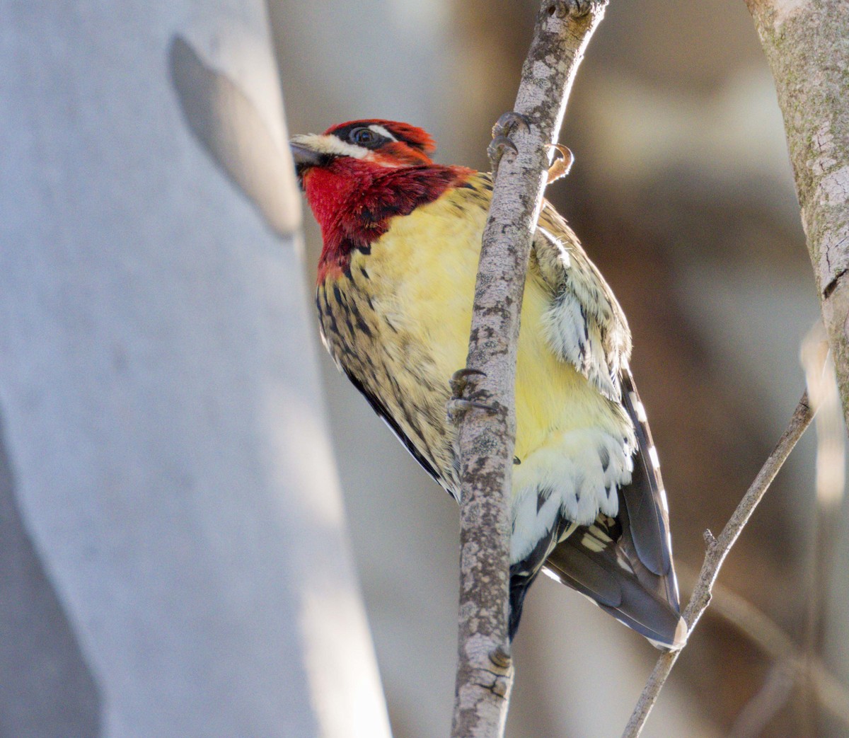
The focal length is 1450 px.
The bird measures 3.3 in across.
